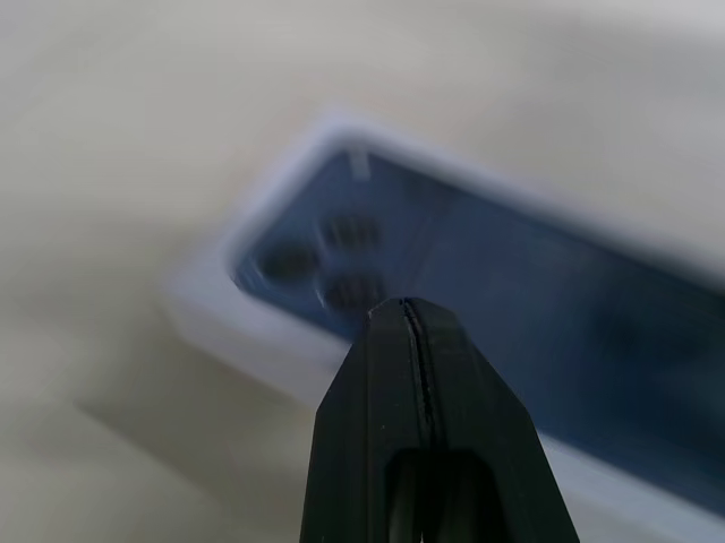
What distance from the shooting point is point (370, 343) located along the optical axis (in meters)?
0.073

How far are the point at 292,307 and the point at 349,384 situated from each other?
5.4 cm

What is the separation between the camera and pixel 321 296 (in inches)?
4.70

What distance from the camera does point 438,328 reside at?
0.076m

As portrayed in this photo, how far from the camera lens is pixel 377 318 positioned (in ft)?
0.265

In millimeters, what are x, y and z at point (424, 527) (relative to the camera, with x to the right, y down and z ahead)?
(9, 36, 62)

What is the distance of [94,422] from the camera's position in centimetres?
12.3

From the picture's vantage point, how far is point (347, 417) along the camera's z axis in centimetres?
6.2

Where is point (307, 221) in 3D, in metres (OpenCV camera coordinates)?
(-0.016, -0.015, 0.132)

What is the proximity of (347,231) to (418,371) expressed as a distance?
7.0 cm

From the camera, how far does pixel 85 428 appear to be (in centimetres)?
12.3

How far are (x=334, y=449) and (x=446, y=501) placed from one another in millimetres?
17

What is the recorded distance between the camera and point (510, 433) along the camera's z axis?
0.060 meters

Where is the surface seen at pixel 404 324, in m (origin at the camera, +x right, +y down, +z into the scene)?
(0.007, 0.009, 0.079)

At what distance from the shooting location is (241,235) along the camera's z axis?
0.130 metres
